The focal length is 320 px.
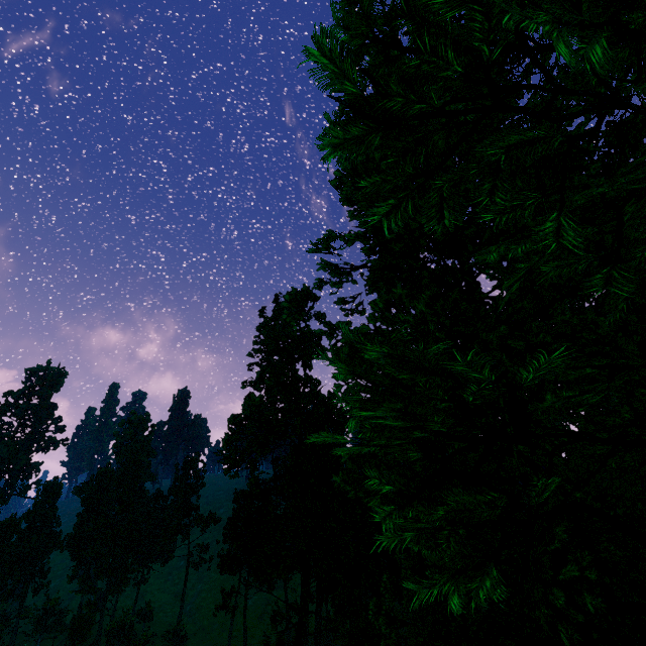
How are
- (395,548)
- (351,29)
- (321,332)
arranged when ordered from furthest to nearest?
(321,332), (395,548), (351,29)

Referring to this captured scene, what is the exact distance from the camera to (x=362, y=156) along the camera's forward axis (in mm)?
2576

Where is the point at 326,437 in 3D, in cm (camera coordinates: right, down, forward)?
(3, 106, 300)

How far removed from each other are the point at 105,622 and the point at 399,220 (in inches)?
3895

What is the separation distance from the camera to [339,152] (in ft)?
8.42

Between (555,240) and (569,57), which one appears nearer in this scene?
(569,57)

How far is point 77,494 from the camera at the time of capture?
227ft

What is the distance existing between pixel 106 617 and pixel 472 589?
3900 inches

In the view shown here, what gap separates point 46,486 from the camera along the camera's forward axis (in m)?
67.1

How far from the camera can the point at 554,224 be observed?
1.84 meters

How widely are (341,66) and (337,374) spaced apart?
253 cm

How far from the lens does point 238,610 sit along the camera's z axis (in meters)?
64.9

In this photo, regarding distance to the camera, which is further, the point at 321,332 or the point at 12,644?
the point at 12,644

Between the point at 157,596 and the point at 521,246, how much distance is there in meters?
100

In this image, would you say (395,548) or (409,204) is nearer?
(409,204)

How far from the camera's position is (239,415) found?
38.4 meters

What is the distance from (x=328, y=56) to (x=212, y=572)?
102 metres

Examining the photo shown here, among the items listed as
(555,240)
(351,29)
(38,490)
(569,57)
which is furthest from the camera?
(38,490)

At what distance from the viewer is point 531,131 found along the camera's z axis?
6.97 feet

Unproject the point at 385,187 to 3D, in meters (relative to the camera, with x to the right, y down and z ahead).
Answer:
(0.46, -1.00, 2.38)

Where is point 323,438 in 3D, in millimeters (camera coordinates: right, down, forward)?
(5, 1075, 3004)

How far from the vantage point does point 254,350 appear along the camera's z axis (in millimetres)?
45469

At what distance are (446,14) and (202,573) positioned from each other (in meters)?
104
